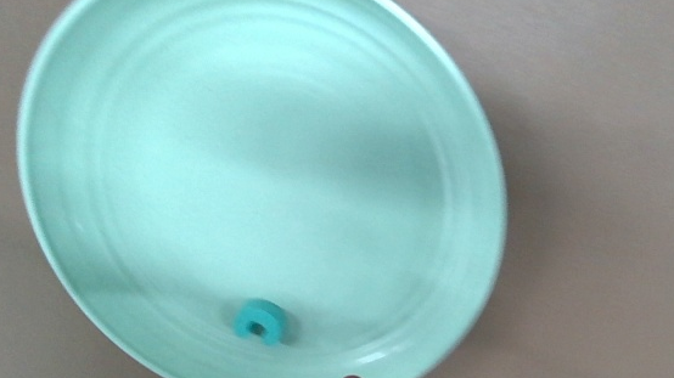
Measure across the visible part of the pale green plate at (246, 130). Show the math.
True span: about 19.3 cm
Opposite edges: (22, 183), (503, 183)
Apparent span = 503 - 22 = 481 px
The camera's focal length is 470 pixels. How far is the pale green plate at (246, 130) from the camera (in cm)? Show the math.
Depth = focal length * true span / apparent span = 470 * 19.3 / 481 = 18.9 cm
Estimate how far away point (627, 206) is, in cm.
20.4
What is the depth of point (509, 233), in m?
0.21
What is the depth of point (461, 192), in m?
0.19
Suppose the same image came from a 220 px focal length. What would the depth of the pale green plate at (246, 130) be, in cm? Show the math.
Depth = focal length * true span / apparent span = 220 * 19.3 / 481 = 8.8 cm
